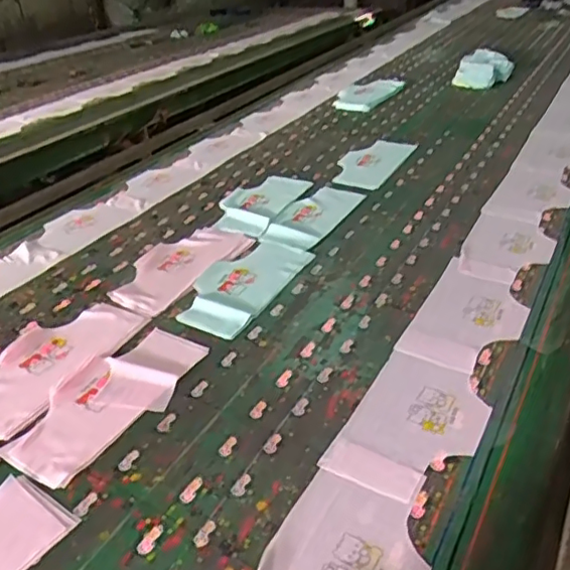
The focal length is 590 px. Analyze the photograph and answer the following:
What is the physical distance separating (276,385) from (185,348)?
6.78 inches

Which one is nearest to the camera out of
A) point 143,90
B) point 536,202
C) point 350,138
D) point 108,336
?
point 108,336

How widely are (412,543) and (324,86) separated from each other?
68.81 inches

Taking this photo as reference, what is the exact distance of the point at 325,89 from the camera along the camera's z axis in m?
2.075

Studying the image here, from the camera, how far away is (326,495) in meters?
0.710

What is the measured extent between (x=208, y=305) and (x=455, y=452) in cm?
48.1

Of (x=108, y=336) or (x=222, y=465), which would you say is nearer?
(x=222, y=465)

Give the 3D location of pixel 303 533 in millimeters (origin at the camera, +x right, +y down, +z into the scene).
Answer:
(21, 282, 668)

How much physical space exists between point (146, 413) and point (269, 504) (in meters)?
0.240

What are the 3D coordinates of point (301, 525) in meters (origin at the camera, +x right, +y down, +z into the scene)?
(0.019, 0.277, 0.677)

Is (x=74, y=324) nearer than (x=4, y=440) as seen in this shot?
No

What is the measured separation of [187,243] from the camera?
1234 mm

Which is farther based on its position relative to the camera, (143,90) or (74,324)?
(143,90)

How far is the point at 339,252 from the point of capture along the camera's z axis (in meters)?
1.200

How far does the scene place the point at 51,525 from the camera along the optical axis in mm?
696

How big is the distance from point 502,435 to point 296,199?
0.789m

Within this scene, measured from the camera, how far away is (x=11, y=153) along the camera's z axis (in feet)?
6.416

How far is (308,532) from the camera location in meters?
0.669

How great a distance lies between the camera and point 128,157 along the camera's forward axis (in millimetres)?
2309

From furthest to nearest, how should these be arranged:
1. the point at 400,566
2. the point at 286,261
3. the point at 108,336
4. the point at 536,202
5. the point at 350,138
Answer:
the point at 350,138 → the point at 536,202 → the point at 286,261 → the point at 108,336 → the point at 400,566

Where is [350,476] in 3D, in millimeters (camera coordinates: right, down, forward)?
(82, 239, 730)

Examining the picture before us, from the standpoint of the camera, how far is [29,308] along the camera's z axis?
107.0cm

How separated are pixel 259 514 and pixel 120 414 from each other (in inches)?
10.39
